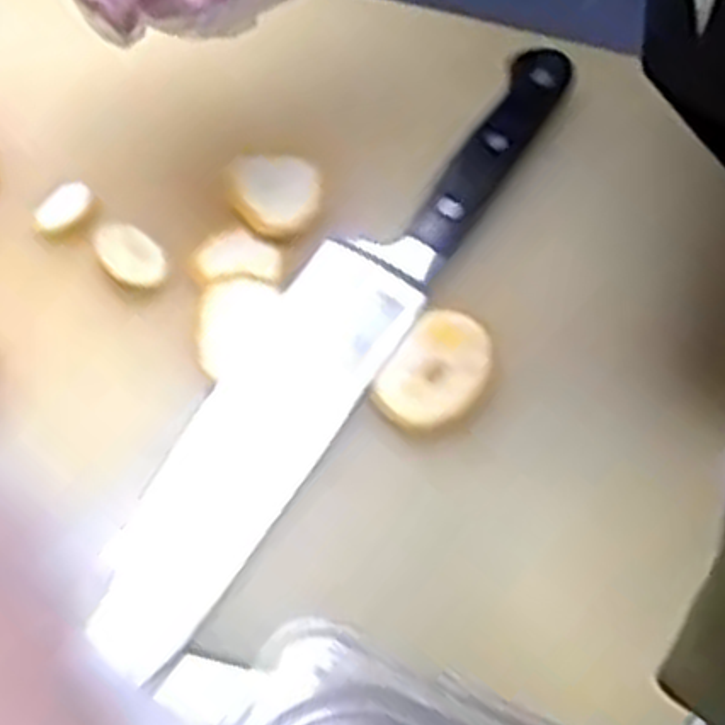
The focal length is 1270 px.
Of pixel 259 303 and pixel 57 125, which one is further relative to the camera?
pixel 57 125

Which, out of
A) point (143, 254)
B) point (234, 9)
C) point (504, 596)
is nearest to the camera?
point (234, 9)

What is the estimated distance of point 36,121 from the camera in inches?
23.15

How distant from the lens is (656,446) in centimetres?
51.3

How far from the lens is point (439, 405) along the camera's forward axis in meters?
0.518

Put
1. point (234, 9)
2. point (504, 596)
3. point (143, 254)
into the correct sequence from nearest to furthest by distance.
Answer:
point (234, 9), point (504, 596), point (143, 254)

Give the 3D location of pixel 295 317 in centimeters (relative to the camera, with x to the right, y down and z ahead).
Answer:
(-2.8, -1.9, 53.3)

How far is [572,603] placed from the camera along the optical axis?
488 mm

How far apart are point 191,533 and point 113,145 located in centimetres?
19.3

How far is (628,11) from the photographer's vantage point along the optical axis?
589 millimetres

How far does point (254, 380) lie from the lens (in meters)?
0.526

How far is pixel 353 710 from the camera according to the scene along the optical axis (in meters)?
0.408

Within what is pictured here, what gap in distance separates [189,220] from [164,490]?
0.142m

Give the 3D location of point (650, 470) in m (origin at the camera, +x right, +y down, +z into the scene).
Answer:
(0.114, 0.043, 0.509)

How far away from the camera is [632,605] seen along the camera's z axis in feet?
1.586

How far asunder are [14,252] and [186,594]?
17.4cm

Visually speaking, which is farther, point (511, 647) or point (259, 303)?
point (259, 303)

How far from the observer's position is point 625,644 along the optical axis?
1.561 feet

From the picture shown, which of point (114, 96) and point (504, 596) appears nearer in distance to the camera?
point (504, 596)

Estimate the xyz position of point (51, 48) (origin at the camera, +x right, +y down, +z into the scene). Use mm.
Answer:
(-146, -148, 594)

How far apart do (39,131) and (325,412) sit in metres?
0.196

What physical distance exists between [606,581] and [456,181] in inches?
7.10
